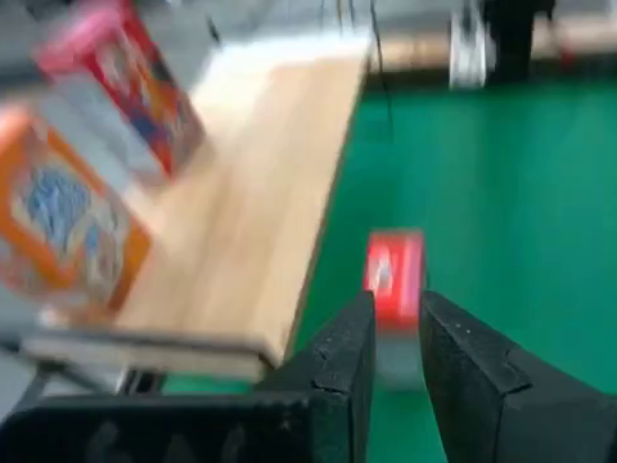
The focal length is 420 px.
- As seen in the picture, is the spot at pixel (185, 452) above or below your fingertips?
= below
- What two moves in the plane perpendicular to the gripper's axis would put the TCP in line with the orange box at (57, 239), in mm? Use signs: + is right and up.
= [-189, -30]
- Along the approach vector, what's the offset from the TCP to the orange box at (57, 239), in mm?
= 131
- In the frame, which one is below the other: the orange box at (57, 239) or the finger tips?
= the finger tips
